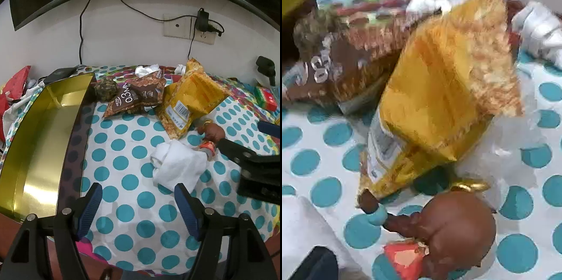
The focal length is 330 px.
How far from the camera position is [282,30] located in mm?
291

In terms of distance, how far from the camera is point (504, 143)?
0.578ft

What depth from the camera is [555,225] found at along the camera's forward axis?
0.602ft

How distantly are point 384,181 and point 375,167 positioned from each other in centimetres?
1.0

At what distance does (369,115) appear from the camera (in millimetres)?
261

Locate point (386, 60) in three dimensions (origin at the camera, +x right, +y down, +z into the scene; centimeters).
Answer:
(-2.4, -5.3, 21.8)

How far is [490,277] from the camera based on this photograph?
168 millimetres

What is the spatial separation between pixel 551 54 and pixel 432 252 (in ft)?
0.703

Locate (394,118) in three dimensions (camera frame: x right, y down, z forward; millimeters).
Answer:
(-14, -11, 174)

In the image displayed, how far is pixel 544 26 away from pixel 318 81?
0.199 meters

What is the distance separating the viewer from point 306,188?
220 mm

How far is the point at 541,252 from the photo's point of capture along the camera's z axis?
6.81 inches

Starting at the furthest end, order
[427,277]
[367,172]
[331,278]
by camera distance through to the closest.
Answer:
[367,172], [427,277], [331,278]

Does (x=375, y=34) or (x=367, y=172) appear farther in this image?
(x=375, y=34)

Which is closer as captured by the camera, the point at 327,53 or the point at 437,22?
the point at 437,22

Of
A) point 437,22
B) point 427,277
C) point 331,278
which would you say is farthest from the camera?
point 437,22

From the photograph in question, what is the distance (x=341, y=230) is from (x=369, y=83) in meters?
0.096

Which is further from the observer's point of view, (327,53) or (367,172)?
(327,53)

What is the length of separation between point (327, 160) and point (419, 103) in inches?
3.89

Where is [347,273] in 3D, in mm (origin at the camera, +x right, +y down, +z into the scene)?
(-38, 64, 149)

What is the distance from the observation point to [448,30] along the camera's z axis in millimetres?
159

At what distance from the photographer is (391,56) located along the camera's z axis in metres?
0.218

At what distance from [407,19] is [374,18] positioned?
151 mm
